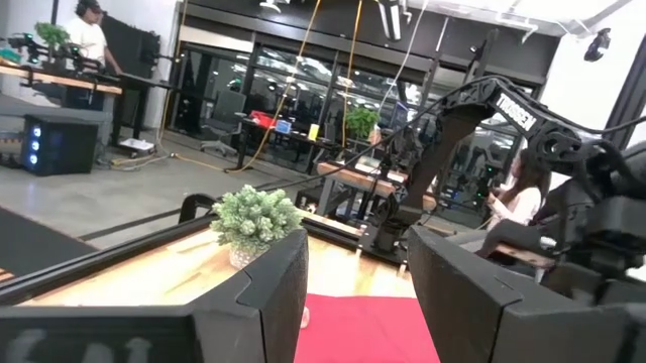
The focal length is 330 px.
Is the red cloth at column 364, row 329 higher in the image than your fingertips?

No

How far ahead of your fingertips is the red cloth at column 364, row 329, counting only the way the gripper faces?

~28.1 centimetres

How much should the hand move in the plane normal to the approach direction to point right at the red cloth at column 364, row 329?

Right by 4.5 centimetres, down by 30.7 centimetres

